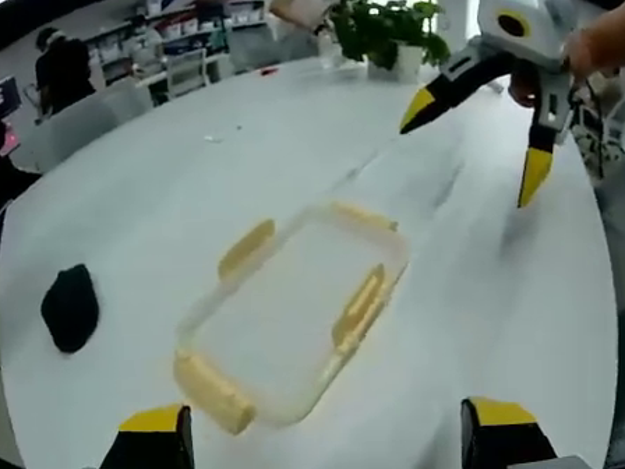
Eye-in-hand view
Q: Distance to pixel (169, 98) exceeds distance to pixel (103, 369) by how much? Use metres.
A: 2.308
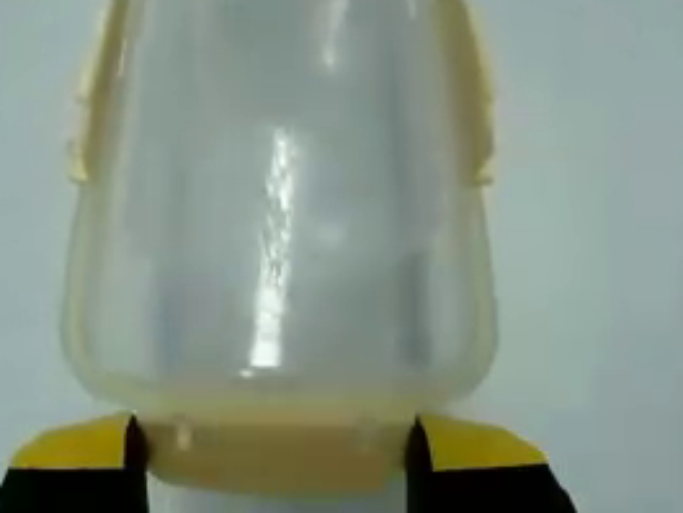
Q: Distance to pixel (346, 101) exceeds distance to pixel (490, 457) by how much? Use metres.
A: 0.109
